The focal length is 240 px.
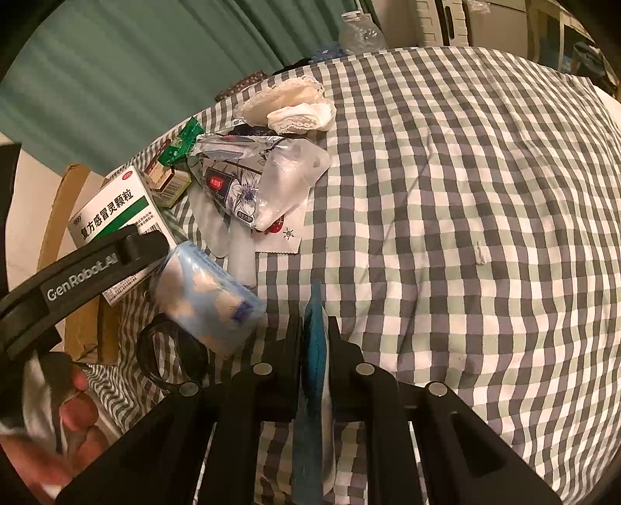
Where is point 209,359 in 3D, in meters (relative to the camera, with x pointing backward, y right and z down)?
(-0.173, -0.084, 0.082)

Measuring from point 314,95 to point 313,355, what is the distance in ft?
0.593

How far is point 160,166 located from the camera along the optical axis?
0.744 ft

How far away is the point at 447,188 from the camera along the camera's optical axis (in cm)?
13.0

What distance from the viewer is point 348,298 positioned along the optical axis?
0.137 metres

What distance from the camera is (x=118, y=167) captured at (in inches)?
26.15

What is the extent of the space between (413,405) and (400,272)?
0.081 metres

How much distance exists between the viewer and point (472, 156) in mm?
127

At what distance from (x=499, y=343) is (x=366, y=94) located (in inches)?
8.81

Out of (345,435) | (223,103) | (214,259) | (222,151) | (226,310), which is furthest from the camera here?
(223,103)

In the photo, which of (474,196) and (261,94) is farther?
(261,94)

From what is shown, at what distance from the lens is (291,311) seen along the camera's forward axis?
152 millimetres

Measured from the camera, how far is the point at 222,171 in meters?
0.171

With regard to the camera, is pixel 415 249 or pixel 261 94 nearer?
pixel 415 249

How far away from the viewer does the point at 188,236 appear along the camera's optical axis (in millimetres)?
225

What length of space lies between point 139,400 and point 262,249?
0.804 feet

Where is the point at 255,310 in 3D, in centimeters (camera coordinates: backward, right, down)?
(-14.7, -3.5, 3.2)

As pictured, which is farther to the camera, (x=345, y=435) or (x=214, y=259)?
(x=214, y=259)

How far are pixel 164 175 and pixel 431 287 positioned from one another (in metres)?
0.272

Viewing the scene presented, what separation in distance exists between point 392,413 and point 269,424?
11.5 cm

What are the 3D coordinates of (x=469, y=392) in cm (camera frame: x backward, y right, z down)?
(-8.9, 8.1, 6.8)

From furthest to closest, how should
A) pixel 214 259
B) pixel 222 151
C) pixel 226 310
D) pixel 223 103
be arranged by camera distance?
pixel 223 103 → pixel 214 259 → pixel 222 151 → pixel 226 310

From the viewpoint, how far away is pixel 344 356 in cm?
8.1
